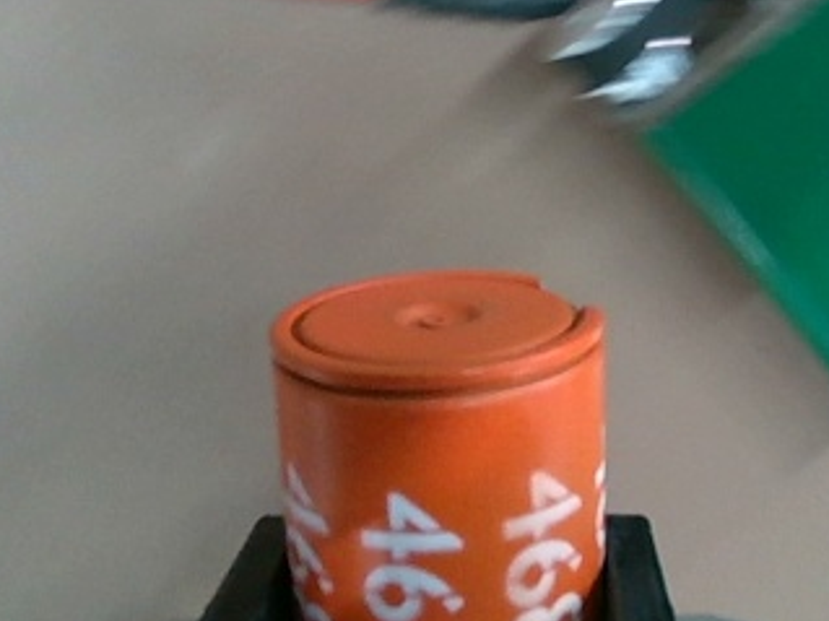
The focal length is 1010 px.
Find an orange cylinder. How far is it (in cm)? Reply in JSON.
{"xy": [437, 391], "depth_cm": 11.9}
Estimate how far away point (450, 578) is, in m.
0.12
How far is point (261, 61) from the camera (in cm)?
28.9
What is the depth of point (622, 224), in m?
0.32
